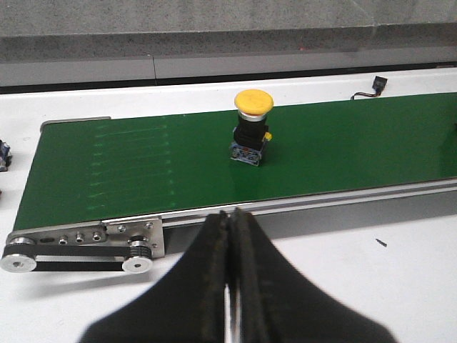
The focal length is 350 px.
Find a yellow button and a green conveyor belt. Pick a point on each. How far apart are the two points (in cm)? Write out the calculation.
Yellow button: pixel (251, 101), depth ~ 32.6 cm
Green conveyor belt: pixel (98, 169), depth ~ 36.0 cm
Difference in the image plane ~ 16.7 cm
Depth difference = 36.0 - 32.6 = 3.4 cm
Total distance = sqrt(difference in the image plane**2 + depth difference**2) = sqrt(16.7**2 + 3.4**2) = 17.0 cm
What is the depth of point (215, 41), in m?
0.558
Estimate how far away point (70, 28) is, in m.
0.525
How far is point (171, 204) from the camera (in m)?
0.332
